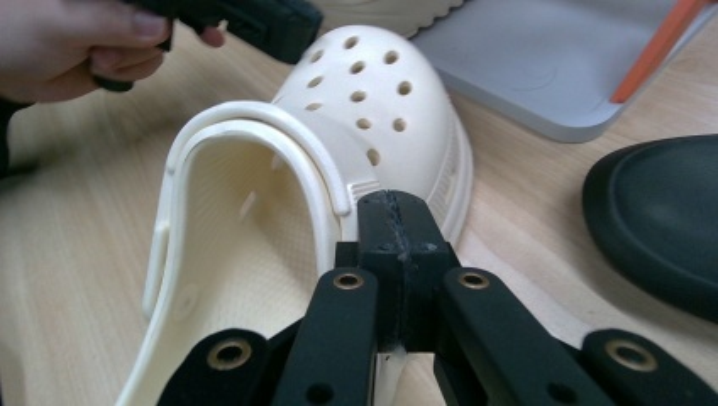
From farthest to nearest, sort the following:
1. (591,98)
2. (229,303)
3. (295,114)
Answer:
(591,98), (229,303), (295,114)

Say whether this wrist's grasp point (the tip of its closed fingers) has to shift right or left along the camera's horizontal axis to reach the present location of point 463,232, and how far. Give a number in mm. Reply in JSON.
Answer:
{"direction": "right", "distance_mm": 45}

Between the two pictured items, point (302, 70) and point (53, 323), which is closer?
point (302, 70)

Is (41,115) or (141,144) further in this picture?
(41,115)

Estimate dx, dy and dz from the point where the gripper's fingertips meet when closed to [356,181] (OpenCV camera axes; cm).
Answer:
(-0.9, -1.3, 0.0)

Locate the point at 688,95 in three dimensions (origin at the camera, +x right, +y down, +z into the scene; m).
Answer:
(0.186, -0.060, 0.206)

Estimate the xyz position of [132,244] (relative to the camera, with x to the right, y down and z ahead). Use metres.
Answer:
(-0.142, 0.026, 0.230)

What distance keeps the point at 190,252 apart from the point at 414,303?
0.12 metres

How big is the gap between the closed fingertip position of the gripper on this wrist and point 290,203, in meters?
0.08

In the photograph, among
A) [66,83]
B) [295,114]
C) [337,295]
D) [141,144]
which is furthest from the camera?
[141,144]

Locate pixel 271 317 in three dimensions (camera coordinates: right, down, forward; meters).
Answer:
(-0.041, 0.055, 0.175)

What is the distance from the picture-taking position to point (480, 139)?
0.22m

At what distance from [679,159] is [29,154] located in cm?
44.2

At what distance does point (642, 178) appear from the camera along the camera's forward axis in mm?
159

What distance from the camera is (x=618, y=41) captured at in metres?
0.22

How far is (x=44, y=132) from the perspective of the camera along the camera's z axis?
0.32m

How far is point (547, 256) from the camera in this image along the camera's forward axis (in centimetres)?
17.4

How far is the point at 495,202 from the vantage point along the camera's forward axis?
0.20 metres

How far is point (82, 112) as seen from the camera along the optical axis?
0.32m

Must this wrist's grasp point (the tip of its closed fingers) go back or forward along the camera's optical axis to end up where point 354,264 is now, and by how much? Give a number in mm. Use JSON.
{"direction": "back", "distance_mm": 27}

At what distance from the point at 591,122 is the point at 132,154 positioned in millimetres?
307

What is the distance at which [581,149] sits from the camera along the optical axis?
0.661ft

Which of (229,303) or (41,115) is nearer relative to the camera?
(229,303)

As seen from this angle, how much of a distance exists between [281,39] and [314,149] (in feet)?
0.33

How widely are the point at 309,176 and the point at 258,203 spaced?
0.08 metres

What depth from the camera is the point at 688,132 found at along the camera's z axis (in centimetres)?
19.4

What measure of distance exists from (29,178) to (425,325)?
348 mm
